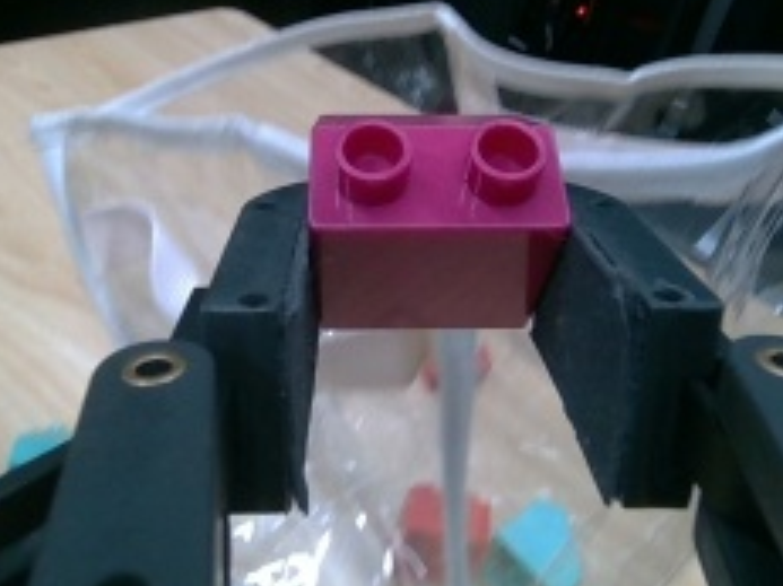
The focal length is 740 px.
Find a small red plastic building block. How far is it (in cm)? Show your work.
Pixel: (435, 187)
Opposite edges: (310, 221), (567, 221)
Size in pixels = 567 − 310 = 257 px
Physical size ≈ 3.1 cm
Distance from the camera = focal length × physical size ÷ size in pixels = 740 × 3.1 ÷ 257 = 8.9 cm
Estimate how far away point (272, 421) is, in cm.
7.2
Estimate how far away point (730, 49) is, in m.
1.880
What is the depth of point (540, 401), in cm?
37.7
